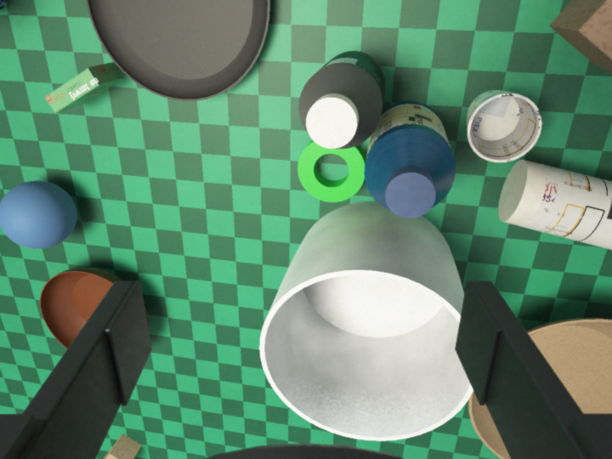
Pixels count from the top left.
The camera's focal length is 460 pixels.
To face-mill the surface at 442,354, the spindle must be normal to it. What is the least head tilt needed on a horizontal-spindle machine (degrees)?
1
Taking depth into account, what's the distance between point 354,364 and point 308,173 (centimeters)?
19.5
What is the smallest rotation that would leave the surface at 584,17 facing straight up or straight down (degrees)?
89
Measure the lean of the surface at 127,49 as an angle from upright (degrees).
70
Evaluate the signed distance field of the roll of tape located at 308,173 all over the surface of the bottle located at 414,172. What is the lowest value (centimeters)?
0.9
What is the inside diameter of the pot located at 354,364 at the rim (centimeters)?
15.8
